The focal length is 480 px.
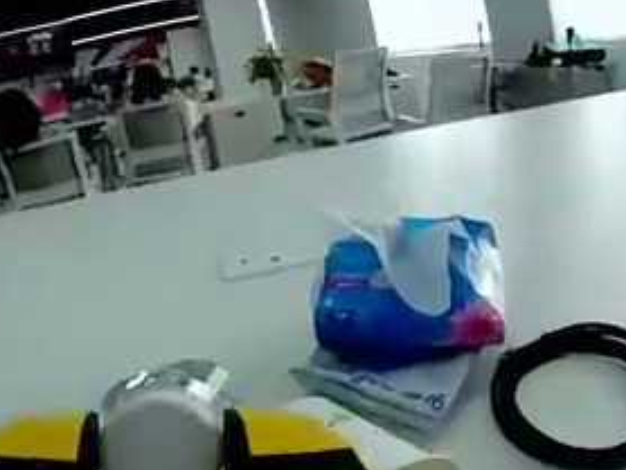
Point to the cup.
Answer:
(379, 437)

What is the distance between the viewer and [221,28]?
17.095ft

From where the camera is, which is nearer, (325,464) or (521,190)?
(325,464)

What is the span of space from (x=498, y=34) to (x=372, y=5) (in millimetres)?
2040

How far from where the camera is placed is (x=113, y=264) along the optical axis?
58.5 cm

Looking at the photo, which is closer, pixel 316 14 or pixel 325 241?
pixel 325 241

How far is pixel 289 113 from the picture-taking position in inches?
129.59

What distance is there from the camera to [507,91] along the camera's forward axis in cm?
261.0

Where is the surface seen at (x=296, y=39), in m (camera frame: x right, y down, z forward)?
(-0.127, -2.492, 5.795)

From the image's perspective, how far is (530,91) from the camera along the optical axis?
7.840 ft

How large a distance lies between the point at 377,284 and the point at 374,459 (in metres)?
0.169

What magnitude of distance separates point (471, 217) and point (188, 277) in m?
0.355

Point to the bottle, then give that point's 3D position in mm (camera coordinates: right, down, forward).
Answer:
(165,432), at (-31, 46, 98)

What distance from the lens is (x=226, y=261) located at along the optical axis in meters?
0.558

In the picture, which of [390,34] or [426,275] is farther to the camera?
[390,34]

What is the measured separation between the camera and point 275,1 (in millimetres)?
5720

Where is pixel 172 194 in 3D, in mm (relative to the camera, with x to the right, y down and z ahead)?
(-276, -79, 907)

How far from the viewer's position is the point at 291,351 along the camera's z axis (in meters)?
0.369

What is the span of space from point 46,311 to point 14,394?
0.165 metres
